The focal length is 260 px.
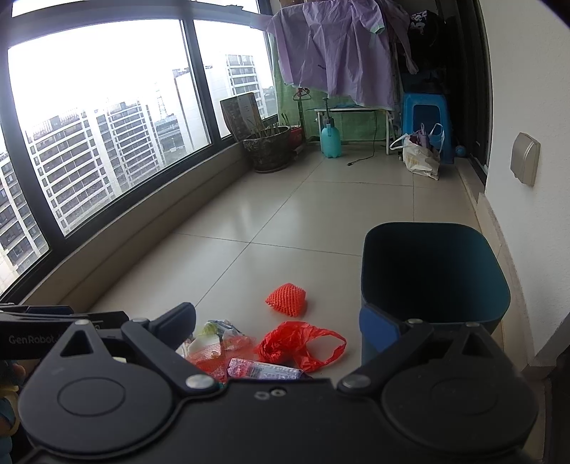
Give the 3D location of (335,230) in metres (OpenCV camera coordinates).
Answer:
(0.204, -0.037, 0.970)

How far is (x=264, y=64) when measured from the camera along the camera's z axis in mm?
1893

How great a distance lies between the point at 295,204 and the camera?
1.203 metres

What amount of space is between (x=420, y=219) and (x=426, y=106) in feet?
2.731

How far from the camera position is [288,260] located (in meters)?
0.877

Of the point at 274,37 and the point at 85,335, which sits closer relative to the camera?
the point at 85,335

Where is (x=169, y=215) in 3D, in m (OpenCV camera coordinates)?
(-0.540, -0.120, 1.212)

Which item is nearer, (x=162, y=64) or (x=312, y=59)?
(x=162, y=64)

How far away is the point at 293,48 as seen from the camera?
142.4 cm

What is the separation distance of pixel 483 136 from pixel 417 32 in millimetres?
867

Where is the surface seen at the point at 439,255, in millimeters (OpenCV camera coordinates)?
(292, 28, 421)

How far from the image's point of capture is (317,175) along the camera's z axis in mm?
1466

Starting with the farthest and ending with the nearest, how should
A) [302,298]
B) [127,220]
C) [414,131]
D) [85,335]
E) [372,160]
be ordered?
1. [372,160]
2. [414,131]
3. [127,220]
4. [302,298]
5. [85,335]

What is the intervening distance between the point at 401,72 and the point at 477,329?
1.826m

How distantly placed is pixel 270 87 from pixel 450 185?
166.9cm

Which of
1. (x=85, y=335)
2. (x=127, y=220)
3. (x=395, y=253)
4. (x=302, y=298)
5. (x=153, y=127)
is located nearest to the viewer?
(x=85, y=335)

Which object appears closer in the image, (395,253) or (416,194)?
(395,253)

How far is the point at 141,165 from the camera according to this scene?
112.9cm

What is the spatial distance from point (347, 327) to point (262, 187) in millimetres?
1023

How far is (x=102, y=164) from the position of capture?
92.5cm

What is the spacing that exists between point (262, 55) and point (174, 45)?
0.984 meters

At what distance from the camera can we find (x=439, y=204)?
0.980 metres

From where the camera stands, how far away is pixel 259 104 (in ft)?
6.354
